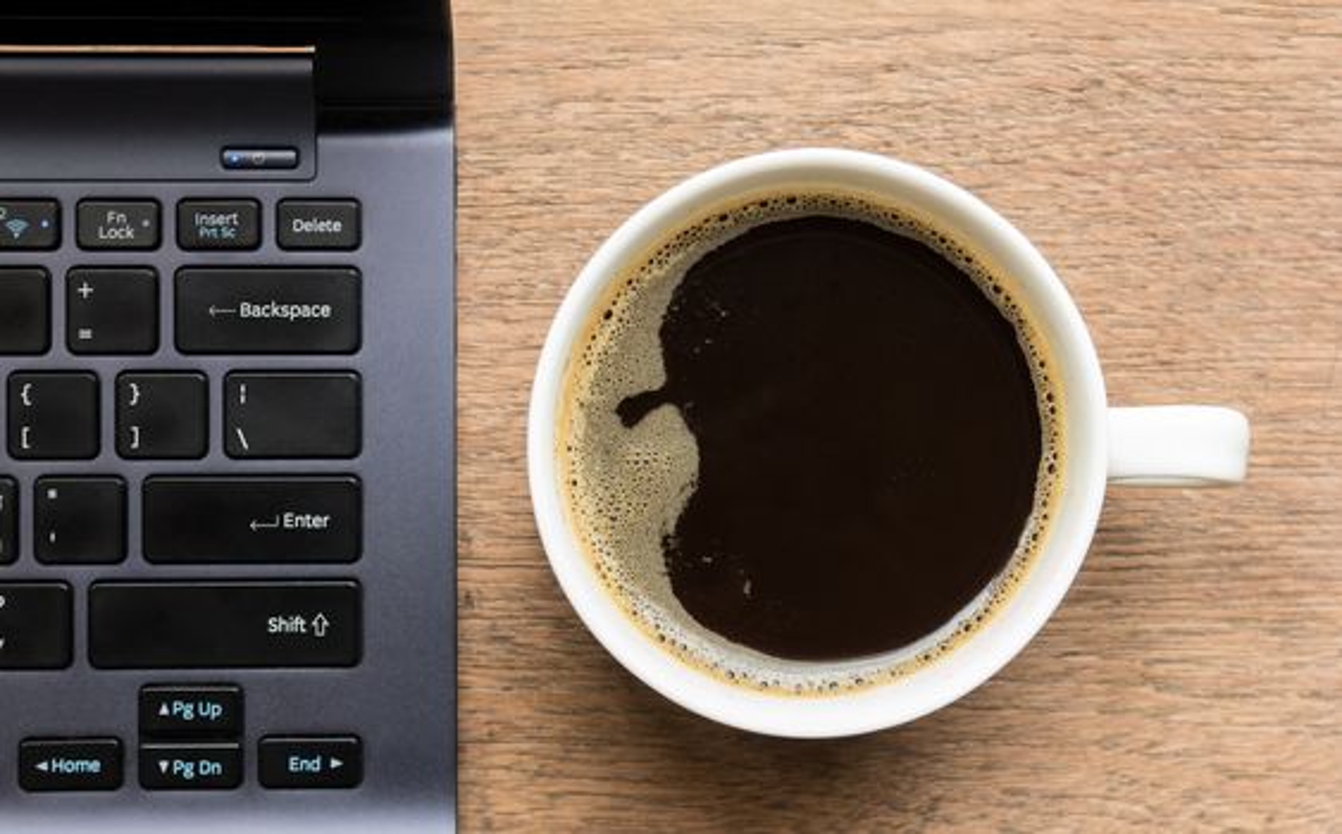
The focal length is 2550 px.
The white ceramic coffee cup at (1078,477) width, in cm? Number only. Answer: 9.4
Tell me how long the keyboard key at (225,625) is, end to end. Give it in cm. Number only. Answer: 4.6
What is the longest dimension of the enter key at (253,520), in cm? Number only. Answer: 3.7
